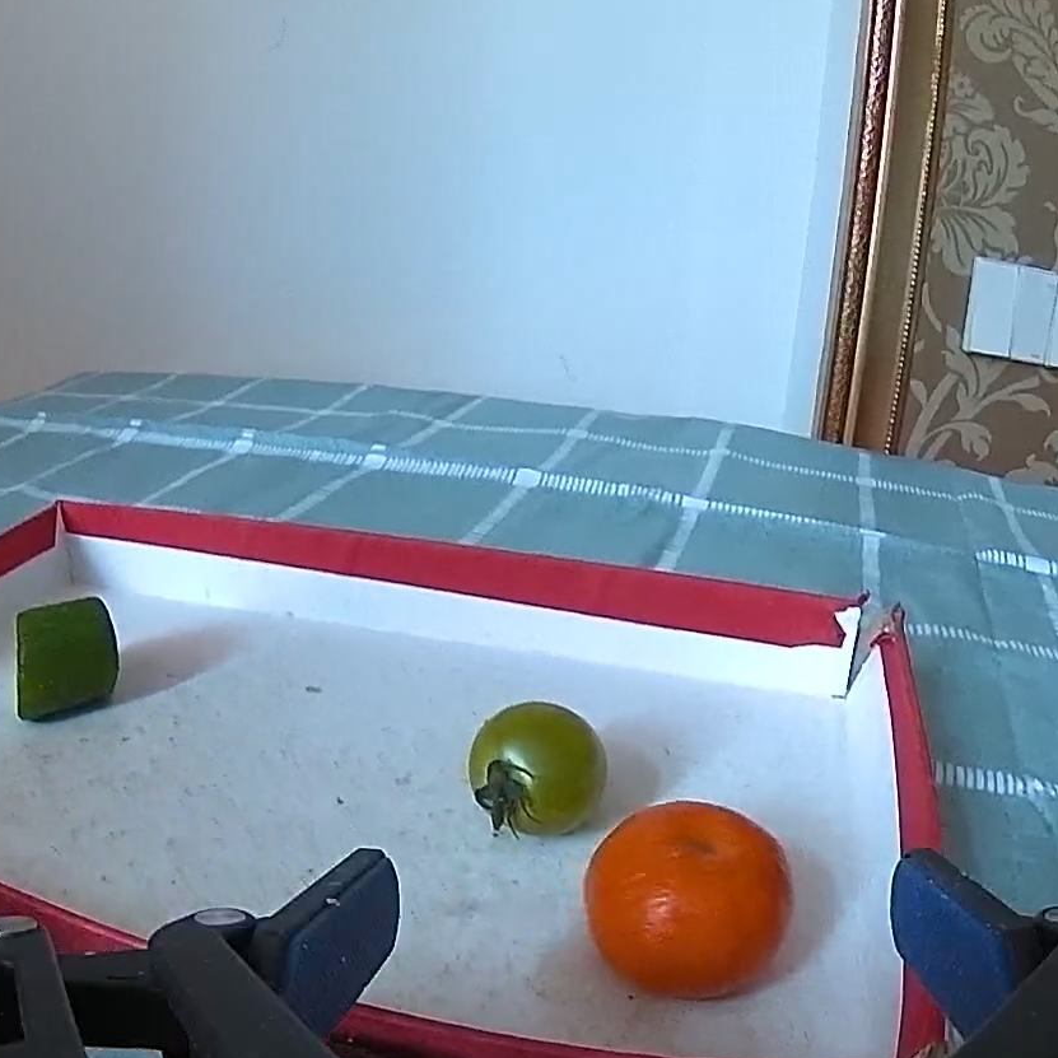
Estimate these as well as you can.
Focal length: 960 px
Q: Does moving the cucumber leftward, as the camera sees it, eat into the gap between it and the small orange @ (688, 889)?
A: no
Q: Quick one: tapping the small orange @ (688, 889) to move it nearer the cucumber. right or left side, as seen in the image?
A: right
